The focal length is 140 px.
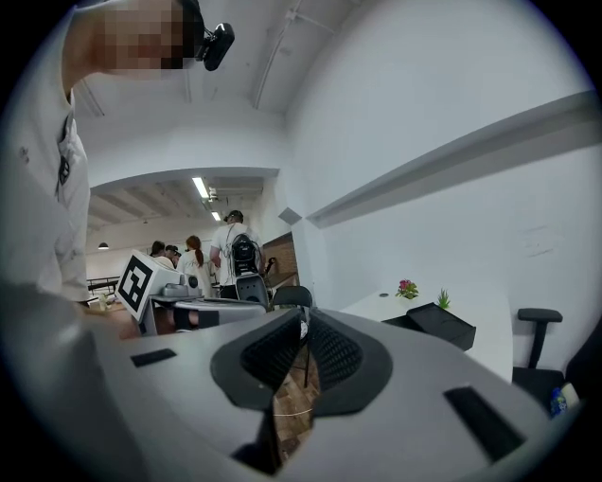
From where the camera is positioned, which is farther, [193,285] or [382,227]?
[382,227]

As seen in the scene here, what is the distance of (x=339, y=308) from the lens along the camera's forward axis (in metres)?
1.450

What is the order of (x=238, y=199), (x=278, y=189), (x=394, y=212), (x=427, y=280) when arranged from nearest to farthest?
(x=427, y=280) → (x=394, y=212) → (x=278, y=189) → (x=238, y=199)

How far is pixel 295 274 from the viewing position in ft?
8.052

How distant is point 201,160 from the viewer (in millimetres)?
1276

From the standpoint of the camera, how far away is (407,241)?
0.730 metres

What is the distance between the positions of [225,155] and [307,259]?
1522 mm

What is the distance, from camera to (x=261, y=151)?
156.7 centimetres

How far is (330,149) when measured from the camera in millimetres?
1020

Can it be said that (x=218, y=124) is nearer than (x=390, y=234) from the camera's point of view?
No

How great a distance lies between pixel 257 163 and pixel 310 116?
31.04 inches

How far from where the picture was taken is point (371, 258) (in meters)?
1.000

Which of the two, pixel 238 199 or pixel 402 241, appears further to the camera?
pixel 238 199

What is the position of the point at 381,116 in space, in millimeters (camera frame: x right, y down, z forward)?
(442, -685, 568)

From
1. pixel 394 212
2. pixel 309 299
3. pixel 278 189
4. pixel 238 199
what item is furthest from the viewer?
pixel 238 199

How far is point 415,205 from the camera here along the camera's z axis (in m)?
0.651

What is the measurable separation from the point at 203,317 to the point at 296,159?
71.07 inches

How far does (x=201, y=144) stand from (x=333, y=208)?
5.507 feet

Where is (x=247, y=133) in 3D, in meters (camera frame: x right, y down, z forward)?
(-0.685, -1.357, 1.510)

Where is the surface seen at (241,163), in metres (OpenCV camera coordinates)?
(-0.680, -0.887, 1.458)

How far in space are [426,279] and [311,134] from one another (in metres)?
1.521

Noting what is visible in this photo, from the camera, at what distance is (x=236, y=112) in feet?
4.791

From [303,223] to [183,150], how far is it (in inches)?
64.89
